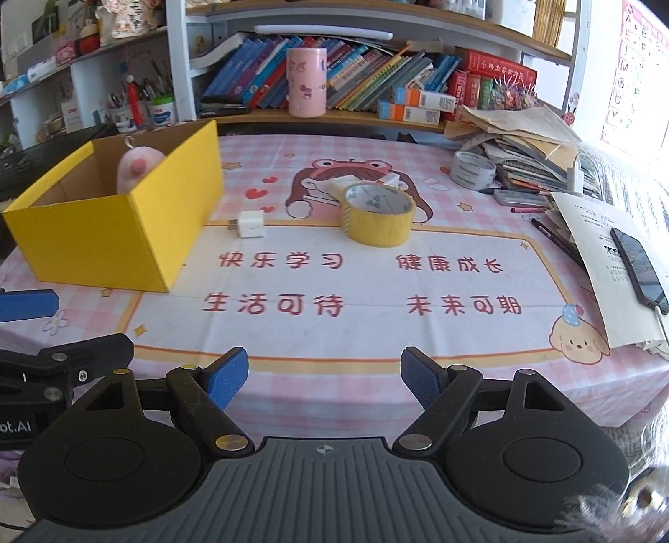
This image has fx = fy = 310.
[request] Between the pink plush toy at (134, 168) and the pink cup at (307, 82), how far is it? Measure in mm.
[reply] Straight line: 421 mm.
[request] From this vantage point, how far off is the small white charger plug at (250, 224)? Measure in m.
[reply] Roughly 0.348 m.
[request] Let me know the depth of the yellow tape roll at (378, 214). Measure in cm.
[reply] It's roughly 33.1 cm from the lens.
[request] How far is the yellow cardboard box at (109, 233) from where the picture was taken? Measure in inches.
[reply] That's 9.4 in.
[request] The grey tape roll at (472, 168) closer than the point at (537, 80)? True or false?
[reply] true
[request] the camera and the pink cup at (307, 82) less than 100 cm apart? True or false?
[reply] true
